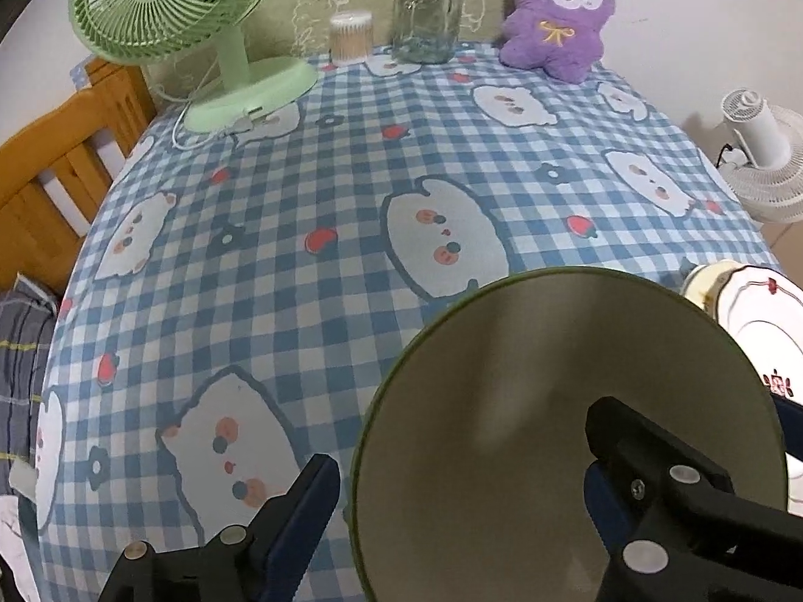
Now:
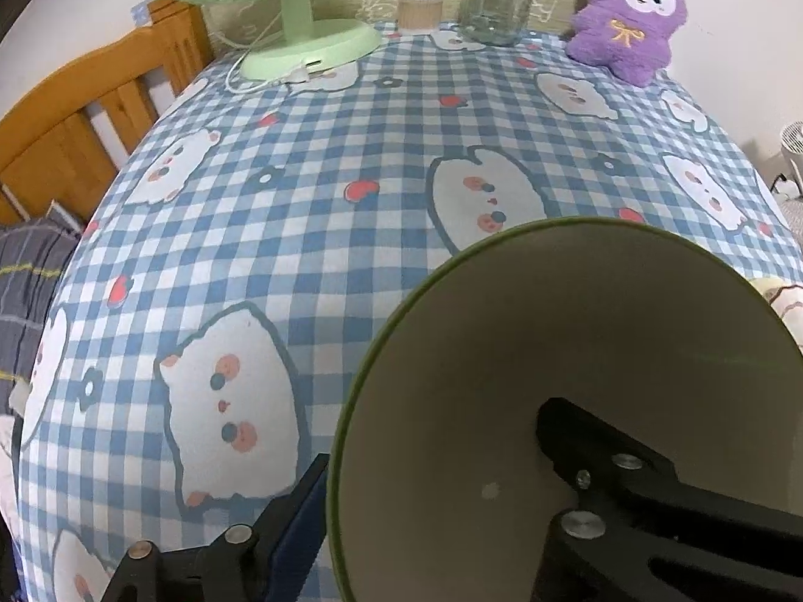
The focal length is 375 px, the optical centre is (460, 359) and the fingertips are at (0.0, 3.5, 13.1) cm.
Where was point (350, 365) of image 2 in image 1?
[339, 413]
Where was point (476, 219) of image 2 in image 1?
[432, 253]
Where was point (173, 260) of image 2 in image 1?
[154, 332]
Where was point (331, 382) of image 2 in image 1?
[324, 431]
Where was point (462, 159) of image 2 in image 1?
[412, 192]
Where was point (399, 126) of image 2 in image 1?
[347, 167]
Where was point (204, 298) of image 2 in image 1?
[191, 367]
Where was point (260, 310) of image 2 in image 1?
[246, 372]
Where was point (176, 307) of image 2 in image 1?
[166, 379]
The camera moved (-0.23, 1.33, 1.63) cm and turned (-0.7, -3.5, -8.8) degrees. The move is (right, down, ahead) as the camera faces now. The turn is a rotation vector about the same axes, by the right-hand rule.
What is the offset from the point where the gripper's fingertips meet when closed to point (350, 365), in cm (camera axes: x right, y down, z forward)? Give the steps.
In image 1: (339, 413)
Lens distortion: too large to triangulate
Depth: about 17.1 cm
Right of the camera: about -5.2 cm
Down from the camera: about 0.3 cm
Offset = (right, down, depth) - fingertips = (-5.2, 0.3, 17.1) - (0.0, 3.5, 13.1) = (-5.2, -3.2, 4.0) cm
Would the fingertips close on that exact spot? no
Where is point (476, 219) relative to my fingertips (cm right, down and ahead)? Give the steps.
In image 1: (432, 253)
Lens distortion: too large to triangulate
Depth: about 21.4 cm
Right of the camera: about 1.0 cm
Down from the camera: about -8.4 cm
Offset = (right, down, depth) - fingertips = (1.0, -8.4, 21.4) - (0.0, 3.5, 13.1) = (1.0, -11.9, 8.3) cm
Would the fingertips close on that exact spot? no
